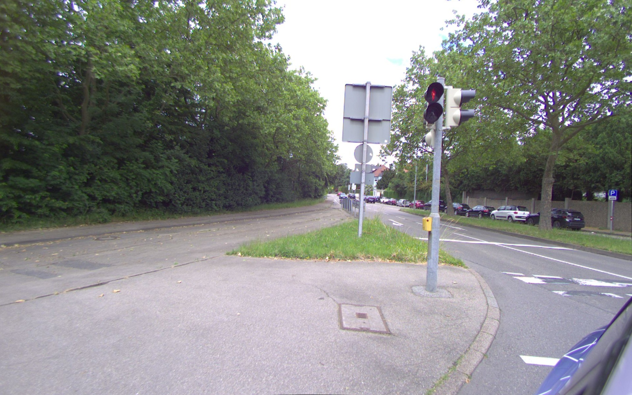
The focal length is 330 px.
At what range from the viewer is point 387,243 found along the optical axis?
799cm

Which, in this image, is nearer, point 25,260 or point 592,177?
point 25,260

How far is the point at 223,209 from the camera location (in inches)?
818

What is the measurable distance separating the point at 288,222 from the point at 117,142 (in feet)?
28.5

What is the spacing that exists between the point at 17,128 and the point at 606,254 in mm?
21862

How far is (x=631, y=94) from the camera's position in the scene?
14028 millimetres

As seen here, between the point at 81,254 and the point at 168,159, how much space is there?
30.4 feet

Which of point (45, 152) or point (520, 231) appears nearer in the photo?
point (45, 152)

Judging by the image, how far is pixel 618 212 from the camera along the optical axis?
24.6 meters

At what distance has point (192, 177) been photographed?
1829 centimetres

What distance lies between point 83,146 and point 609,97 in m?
22.5

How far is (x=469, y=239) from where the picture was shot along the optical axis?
12425 mm

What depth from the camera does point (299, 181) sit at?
2163 inches

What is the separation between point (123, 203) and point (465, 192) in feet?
142

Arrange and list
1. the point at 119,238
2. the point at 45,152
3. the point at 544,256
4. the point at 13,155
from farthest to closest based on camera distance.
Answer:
the point at 13,155, the point at 45,152, the point at 119,238, the point at 544,256

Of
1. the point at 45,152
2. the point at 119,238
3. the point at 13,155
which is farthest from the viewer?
the point at 13,155

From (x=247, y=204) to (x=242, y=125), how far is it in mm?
5225

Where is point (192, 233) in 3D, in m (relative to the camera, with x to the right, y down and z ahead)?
(-4.50, 1.44, 12.29)

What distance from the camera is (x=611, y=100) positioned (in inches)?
599

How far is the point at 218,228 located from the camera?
13.7 meters

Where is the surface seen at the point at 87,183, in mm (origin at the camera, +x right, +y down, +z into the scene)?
(-9636, -414, 14048)

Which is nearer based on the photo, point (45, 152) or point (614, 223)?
point (45, 152)

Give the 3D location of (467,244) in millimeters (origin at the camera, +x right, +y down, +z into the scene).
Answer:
(5089, 1590, 10700)
